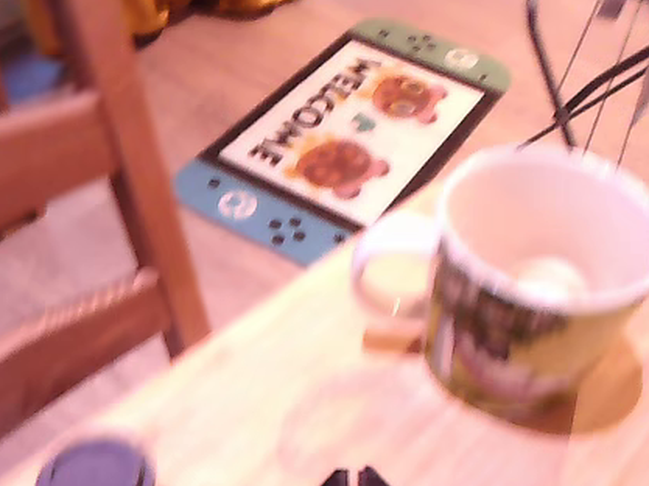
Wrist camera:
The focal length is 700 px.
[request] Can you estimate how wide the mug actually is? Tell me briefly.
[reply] The mug has a width of 0.104 m.
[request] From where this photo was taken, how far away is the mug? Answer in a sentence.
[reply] The image puts the mug at a depth of 0.294 m.
